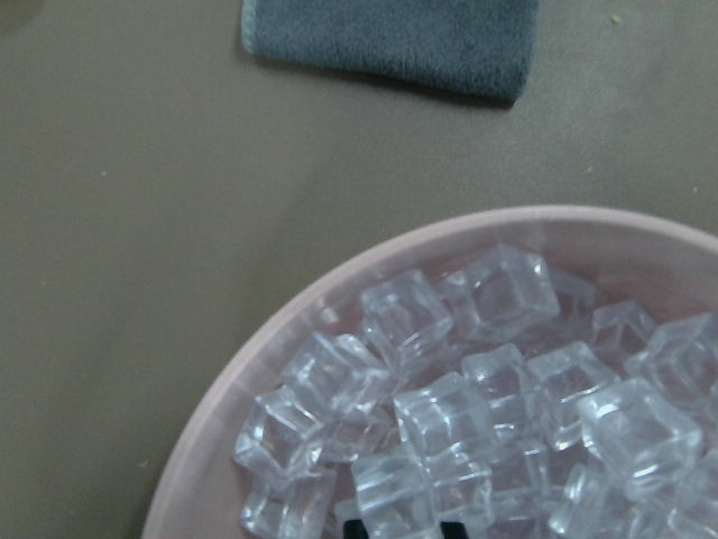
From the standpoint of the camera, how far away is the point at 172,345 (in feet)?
0.726

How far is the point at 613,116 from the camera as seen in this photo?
228 mm

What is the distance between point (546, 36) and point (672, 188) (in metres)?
0.087

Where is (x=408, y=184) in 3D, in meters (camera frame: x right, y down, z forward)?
(0.021, -0.036, 0.226)

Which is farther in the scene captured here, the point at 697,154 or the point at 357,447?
the point at 697,154

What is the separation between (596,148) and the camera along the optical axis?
0.227m

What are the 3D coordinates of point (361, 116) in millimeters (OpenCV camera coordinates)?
(1, -67, 228)

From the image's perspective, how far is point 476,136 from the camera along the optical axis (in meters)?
0.227

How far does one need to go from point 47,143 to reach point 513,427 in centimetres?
22.2

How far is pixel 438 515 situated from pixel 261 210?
5.42 inches

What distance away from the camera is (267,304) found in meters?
0.222

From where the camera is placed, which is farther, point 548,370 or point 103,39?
point 103,39

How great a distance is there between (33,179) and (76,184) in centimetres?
1.9

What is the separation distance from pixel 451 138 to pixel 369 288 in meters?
0.094

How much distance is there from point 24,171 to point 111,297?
6.8 centimetres

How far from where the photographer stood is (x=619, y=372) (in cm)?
17.2

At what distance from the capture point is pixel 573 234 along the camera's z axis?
16.0 cm

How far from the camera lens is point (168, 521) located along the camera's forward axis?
146 millimetres

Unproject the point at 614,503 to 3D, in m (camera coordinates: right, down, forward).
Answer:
(0.080, 0.074, 0.163)

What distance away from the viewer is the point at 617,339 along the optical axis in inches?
6.81

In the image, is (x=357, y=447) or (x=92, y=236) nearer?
(x=357, y=447)
